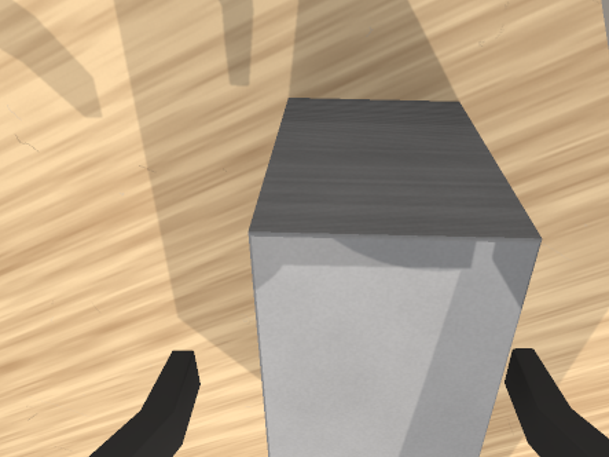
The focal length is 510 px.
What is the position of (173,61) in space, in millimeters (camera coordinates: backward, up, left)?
(-150, 48, 37)

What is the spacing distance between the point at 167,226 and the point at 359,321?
0.338 feet

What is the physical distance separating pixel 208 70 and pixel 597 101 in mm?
114

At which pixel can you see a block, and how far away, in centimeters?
(381, 328), 9.7 centimeters

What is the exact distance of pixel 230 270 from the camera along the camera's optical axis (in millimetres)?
188

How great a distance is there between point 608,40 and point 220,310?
0.156 m

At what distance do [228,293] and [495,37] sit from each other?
0.409ft

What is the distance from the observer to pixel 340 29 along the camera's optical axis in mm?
142

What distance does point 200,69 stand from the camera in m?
0.150

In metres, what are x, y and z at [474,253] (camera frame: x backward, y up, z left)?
(-0.087, -0.005, -0.030)

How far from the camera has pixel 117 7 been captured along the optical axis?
14.3 centimetres

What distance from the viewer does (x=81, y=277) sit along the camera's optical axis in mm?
194

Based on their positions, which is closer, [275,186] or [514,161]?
[275,186]

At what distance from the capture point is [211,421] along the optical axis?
234 mm

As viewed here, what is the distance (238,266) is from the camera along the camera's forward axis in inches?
7.33

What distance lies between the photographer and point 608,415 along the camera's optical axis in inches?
8.51
